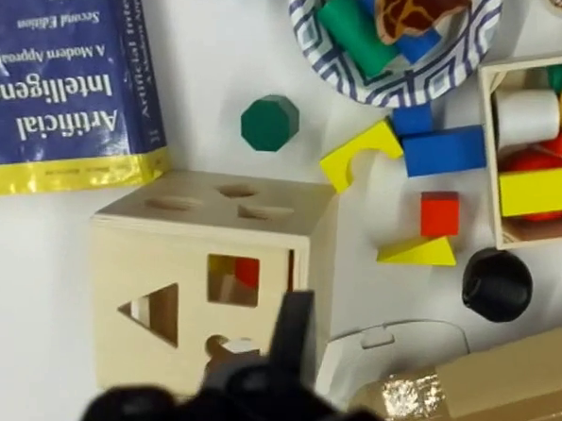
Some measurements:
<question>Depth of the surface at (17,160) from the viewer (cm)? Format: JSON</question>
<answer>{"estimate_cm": 55.3}</answer>
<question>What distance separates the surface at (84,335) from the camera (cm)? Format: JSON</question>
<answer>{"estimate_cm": 63.6}</answer>
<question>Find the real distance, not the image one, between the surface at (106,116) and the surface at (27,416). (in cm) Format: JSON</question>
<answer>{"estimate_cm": 31.8}</answer>
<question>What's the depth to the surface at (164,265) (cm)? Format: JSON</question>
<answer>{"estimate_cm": 45.3}</answer>
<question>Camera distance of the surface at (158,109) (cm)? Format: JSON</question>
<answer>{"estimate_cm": 56.4}</answer>
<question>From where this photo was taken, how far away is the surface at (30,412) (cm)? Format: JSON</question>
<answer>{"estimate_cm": 67.2}</answer>
